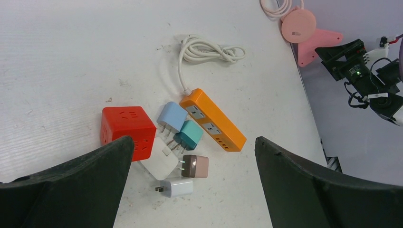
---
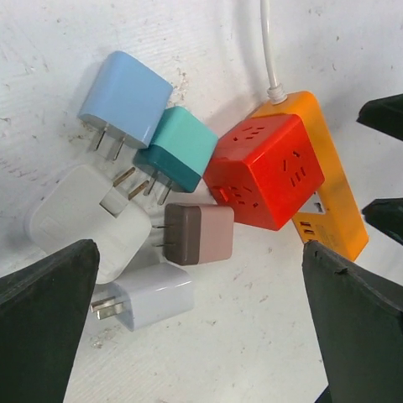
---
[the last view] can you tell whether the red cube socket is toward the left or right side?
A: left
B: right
B

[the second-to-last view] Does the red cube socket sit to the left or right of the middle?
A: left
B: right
A

